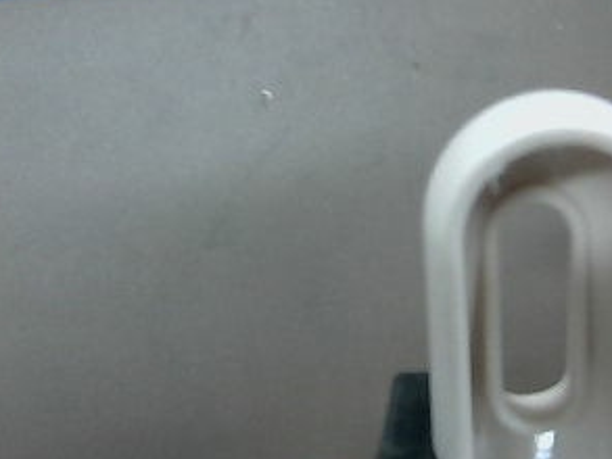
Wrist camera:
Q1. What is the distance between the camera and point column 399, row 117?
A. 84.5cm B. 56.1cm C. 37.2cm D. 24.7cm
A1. D

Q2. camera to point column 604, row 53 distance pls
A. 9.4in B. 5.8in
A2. A

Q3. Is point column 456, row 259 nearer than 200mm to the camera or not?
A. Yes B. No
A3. A

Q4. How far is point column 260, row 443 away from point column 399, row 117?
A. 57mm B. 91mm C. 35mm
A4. B

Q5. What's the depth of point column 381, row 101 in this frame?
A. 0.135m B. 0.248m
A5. B

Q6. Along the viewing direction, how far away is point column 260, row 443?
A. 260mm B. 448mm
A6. A

